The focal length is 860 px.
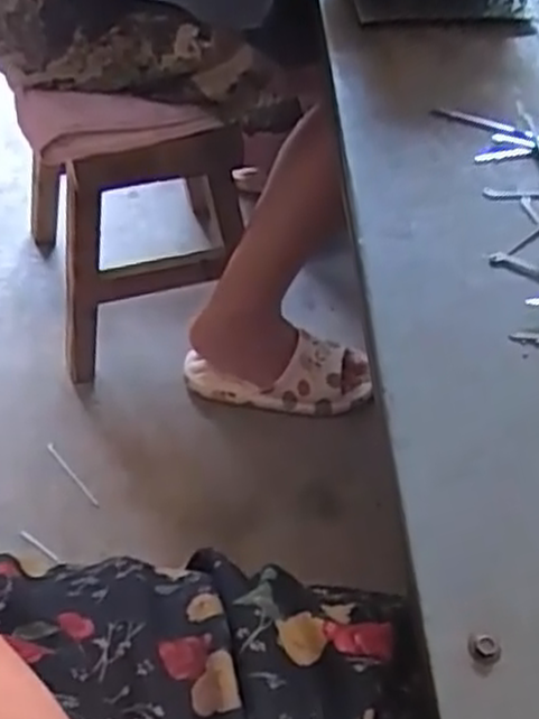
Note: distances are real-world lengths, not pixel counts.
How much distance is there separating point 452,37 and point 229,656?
1.633ft

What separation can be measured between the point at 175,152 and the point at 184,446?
1.126 ft

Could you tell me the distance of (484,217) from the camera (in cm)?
53.4

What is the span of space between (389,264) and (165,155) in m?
0.437

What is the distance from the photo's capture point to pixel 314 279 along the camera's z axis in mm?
1146

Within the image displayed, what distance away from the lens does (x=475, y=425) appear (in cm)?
43.4

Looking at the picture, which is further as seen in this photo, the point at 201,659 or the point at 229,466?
the point at 229,466

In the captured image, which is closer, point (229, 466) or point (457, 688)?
point (457, 688)

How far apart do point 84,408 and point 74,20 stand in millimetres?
454

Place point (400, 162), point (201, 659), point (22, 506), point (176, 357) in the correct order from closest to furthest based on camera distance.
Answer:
point (201, 659)
point (400, 162)
point (22, 506)
point (176, 357)

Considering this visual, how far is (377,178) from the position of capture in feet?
1.819

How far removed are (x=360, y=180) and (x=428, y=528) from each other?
24.8 centimetres

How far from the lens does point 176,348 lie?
1.130 meters

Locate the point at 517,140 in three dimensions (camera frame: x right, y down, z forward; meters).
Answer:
(0.166, -0.146, 0.583)

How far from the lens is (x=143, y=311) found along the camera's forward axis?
1.127 meters

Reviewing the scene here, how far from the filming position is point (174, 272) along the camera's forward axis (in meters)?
1.027

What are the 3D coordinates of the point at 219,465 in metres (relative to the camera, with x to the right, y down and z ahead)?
(-0.059, 0.126, 1.018)

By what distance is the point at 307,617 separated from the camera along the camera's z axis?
1.418 ft

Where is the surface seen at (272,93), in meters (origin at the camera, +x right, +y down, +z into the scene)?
(0.004, -0.259, 0.866)

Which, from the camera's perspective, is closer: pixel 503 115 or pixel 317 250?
pixel 503 115

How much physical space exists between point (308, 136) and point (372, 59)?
0.294 m

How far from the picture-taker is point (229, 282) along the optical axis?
1.050 meters

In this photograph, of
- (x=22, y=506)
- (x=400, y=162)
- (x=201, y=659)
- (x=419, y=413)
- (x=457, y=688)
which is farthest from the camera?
(x=22, y=506)
